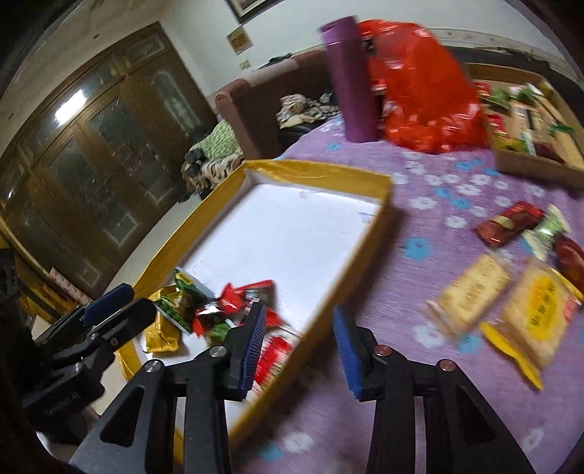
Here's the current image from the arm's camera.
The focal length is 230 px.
The depth of the purple worktop cloth at pixel (420, 226) is 202 mm.
Between the spot at pixel (381, 82) and the spot at pixel (293, 433), the nearer to the camera turns out to be the spot at pixel (293, 433).
Of the spot at pixel (155, 241) and the spot at pixel (369, 141), the camera is farther from the spot at pixel (155, 241).
The range from the camera to the spot at pixel (248, 93) is 1028 mm.
